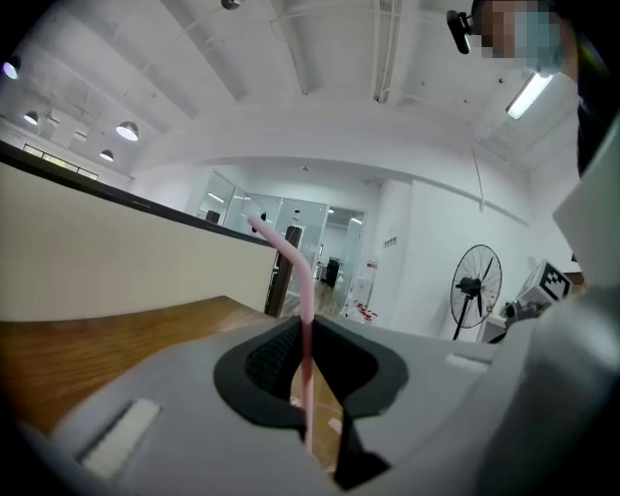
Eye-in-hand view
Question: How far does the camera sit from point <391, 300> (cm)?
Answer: Looks like 153 centimeters.

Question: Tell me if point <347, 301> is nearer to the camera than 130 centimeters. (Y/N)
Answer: N

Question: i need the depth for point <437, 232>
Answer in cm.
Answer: It's roughly 141 centimeters from the lens.

